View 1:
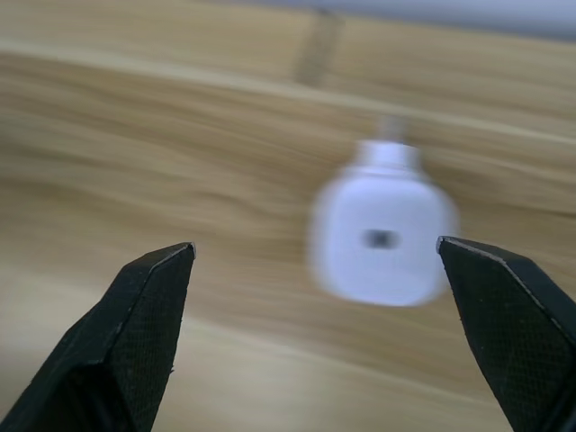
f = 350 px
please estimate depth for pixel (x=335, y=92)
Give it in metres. roughly 0.197 metres
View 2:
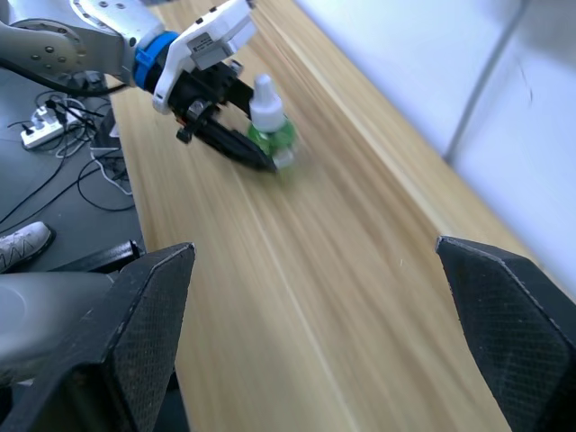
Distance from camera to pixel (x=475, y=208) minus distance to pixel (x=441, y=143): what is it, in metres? roughly -0.048 metres
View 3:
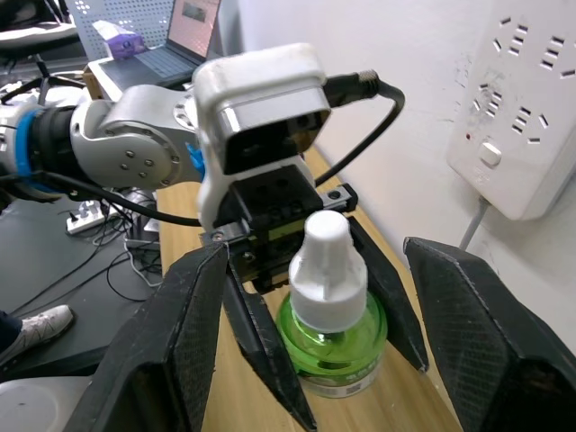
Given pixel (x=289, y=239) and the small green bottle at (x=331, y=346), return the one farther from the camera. pixel (x=289, y=239)
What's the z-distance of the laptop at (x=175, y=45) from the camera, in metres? roughly 1.009 metres
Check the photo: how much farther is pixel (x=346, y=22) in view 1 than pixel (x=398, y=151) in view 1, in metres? roughly 0.028 metres
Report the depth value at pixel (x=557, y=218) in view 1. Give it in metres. roughly 0.167 metres
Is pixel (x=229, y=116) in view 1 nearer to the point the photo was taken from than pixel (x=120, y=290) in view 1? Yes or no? no
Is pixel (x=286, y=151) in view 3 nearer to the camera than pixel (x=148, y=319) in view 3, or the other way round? pixel (x=148, y=319) in view 3
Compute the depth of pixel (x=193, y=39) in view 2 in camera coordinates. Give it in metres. roughly 0.235 metres
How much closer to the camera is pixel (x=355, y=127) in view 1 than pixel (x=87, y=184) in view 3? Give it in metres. 0.042 metres
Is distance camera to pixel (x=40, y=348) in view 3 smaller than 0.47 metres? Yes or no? no
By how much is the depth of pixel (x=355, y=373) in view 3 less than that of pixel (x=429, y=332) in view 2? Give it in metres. 0.122 metres
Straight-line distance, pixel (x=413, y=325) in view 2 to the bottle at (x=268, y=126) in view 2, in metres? roughly 0.192 metres
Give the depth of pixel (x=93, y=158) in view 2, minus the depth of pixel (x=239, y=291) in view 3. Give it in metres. 1.130 metres
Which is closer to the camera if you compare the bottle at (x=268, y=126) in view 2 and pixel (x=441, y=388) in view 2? pixel (x=441, y=388) in view 2
